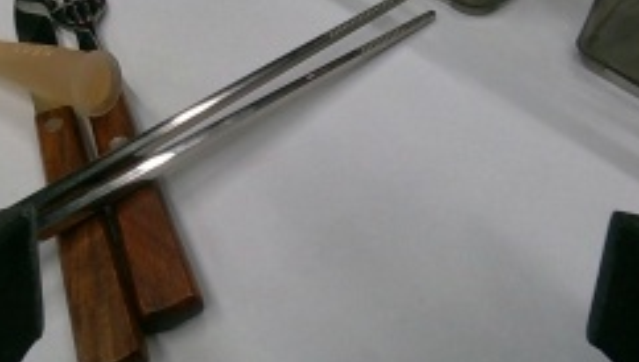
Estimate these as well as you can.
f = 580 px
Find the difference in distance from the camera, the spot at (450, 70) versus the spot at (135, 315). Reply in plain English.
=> The spot at (450, 70) is 65 mm farther back.
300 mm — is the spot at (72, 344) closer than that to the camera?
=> Yep.
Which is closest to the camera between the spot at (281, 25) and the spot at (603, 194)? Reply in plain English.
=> The closer one is the spot at (603, 194).
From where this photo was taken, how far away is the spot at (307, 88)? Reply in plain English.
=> Close to 198 mm.
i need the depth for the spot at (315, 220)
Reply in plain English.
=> 163 mm, roughly.
